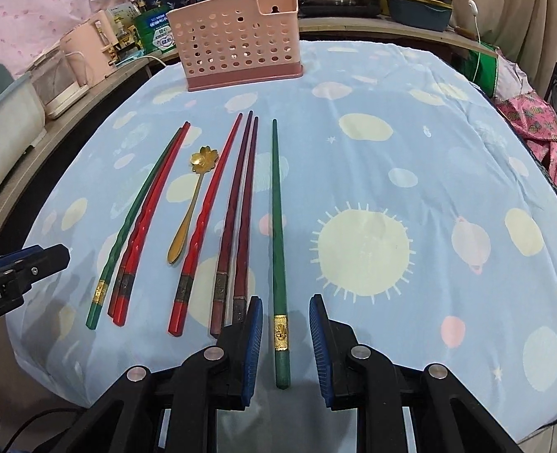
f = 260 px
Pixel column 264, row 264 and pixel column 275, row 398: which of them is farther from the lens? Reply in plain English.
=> The farther one is pixel column 264, row 264.
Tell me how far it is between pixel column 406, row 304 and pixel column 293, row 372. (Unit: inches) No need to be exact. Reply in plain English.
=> Roughly 3 in.
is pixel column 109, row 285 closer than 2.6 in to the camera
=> no
